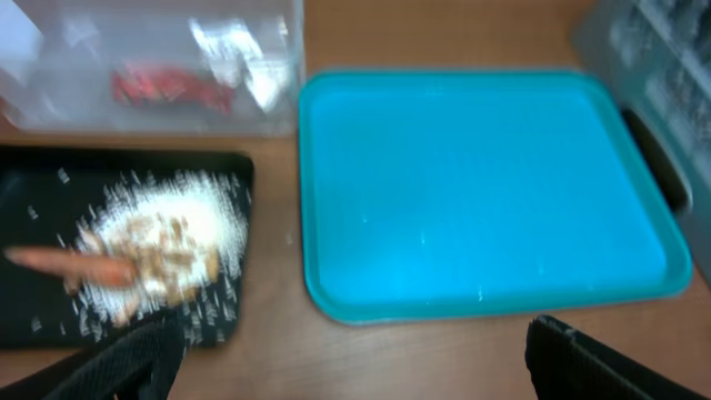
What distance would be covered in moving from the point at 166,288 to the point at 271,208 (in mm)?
123

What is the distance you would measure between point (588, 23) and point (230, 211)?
543 millimetres

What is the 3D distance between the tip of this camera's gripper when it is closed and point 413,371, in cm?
26.4

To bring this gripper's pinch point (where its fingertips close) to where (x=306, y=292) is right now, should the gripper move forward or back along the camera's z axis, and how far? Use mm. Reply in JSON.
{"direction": "forward", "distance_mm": 250}

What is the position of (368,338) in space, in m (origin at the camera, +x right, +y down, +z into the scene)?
(0.011, 0.127, 0.333)

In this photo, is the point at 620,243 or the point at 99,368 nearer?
the point at 99,368

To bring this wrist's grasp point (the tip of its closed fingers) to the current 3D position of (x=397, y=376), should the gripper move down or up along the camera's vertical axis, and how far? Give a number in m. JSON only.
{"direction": "down", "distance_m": 0.123}

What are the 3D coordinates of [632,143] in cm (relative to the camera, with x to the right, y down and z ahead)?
(35.1, -7.3, 45.3)

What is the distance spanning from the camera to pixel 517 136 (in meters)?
0.45

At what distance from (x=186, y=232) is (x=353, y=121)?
0.22 metres

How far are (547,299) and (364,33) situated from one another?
411 mm

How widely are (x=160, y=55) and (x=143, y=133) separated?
0.385 feet

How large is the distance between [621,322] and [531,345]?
35.9 cm

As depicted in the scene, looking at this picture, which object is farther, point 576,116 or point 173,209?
point 576,116

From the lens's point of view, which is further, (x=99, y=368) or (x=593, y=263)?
(x=593, y=263)

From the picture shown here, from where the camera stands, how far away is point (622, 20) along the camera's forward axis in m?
0.46

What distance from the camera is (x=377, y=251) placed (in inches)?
14.45

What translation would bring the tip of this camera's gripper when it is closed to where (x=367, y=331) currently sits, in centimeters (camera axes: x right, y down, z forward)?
(1.1, 8.8, 24.0)

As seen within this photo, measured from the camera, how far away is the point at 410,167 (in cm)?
41.7

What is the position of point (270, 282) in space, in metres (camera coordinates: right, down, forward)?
(-0.082, 0.078, 0.346)

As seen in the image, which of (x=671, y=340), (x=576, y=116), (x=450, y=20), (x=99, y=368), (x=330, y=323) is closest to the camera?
(x=99, y=368)

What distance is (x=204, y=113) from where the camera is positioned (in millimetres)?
407

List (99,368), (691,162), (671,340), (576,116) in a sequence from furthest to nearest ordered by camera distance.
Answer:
(576,116) > (691,162) > (671,340) > (99,368)

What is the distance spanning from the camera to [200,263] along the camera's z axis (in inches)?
13.41

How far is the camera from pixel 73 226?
0.35 metres

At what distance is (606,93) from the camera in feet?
1.60

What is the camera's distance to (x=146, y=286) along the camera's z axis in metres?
0.32
